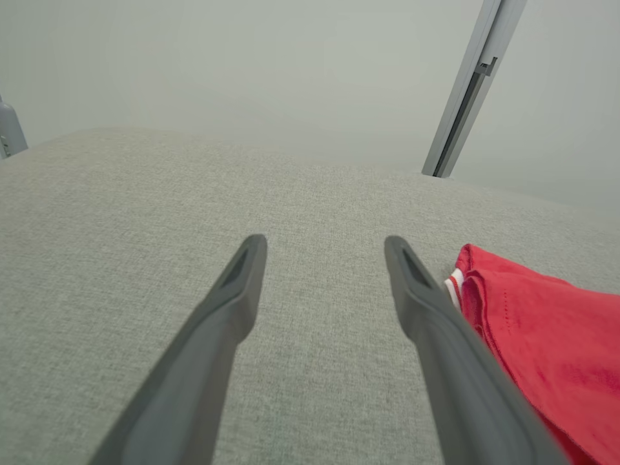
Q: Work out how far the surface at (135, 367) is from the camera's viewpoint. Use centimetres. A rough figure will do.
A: 17cm
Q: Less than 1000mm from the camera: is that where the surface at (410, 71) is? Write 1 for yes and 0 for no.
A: 1
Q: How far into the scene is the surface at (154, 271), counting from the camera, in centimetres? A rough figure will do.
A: 22cm
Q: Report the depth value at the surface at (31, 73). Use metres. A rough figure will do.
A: 0.70m
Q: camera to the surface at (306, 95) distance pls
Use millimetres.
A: 656mm
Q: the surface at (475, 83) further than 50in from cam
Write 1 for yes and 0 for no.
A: 0
